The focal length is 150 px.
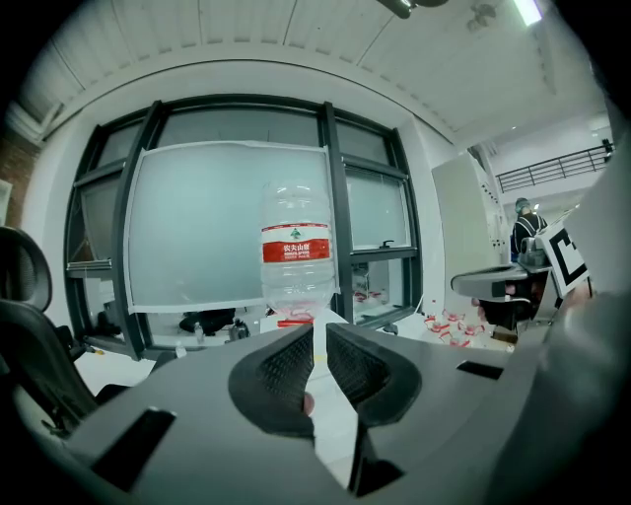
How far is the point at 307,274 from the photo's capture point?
39.1cm

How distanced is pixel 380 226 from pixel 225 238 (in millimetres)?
1236

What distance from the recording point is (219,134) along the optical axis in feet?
2.92

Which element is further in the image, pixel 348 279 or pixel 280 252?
pixel 348 279

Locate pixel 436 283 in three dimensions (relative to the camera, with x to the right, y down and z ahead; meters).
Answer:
(1.131, 0.304, 1.162)

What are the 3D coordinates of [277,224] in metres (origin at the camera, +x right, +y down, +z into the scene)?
(-0.102, -0.071, 0.383)

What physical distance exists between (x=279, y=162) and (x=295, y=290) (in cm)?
101.1

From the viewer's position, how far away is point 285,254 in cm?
37.7

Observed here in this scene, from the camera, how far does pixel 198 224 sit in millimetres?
812

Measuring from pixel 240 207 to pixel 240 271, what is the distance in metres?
0.42

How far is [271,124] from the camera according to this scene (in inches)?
40.97

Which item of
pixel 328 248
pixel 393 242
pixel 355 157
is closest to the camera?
pixel 328 248

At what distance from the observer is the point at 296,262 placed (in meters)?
0.38

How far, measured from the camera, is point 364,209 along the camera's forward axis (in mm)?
1222

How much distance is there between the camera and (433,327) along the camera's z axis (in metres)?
0.84

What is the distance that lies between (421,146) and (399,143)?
296mm

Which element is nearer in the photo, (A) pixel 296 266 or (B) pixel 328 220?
(A) pixel 296 266

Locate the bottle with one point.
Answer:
[296,252]
